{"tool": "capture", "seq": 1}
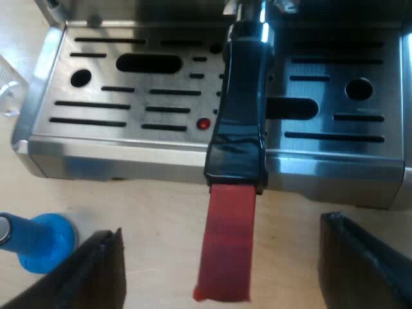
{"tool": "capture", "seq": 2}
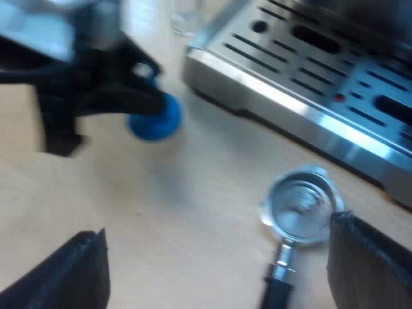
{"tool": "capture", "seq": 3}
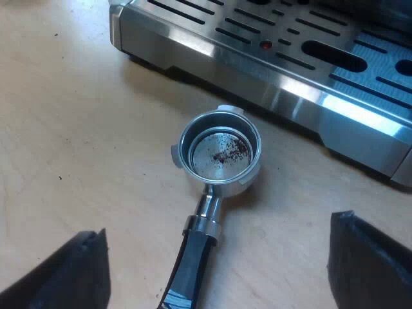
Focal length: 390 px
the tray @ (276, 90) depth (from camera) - 0.32 m
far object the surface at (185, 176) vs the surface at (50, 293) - the surface at (185, 176)
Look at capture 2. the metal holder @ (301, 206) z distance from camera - 0.33 m
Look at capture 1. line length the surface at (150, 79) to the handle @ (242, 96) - 0.16 m
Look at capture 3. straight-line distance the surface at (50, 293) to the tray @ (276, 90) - 0.28 m
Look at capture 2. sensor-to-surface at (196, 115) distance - 0.42 m
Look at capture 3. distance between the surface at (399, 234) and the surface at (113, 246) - 0.22 m
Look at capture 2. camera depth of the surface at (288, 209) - 0.32 m
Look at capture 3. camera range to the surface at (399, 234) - 0.30 m
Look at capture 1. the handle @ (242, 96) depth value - 0.18 m
